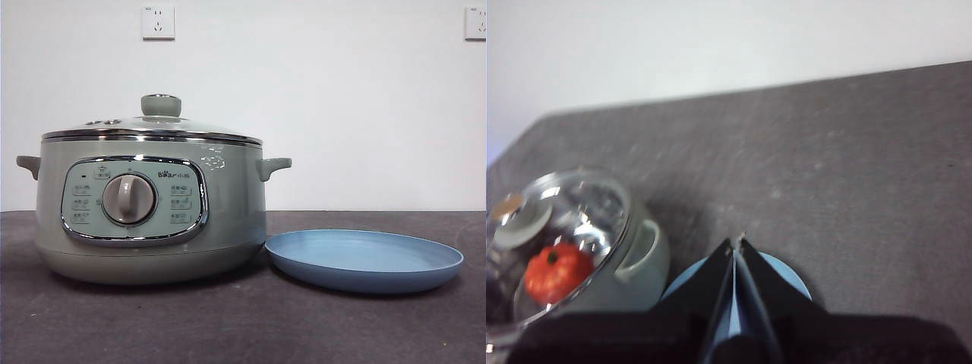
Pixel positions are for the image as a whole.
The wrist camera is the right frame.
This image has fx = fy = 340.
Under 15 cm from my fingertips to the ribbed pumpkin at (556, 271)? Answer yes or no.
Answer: no
